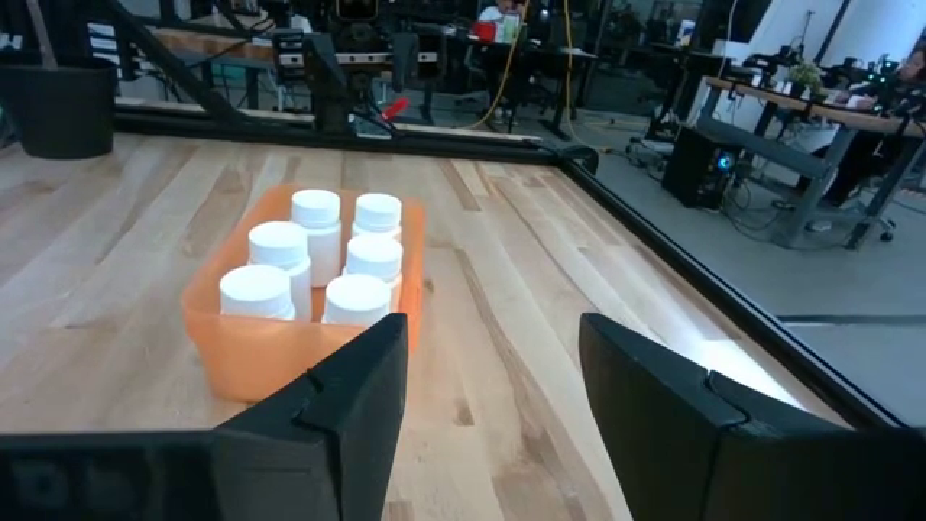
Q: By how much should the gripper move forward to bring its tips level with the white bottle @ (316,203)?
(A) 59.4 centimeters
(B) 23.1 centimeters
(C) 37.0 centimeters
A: B
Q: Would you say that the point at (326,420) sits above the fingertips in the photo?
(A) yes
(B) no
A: B
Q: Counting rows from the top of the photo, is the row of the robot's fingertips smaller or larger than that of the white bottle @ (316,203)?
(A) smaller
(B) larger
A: B
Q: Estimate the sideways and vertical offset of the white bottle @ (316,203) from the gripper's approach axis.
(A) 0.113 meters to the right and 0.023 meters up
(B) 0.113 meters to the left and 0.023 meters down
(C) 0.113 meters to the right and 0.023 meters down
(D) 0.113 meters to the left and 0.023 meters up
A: B
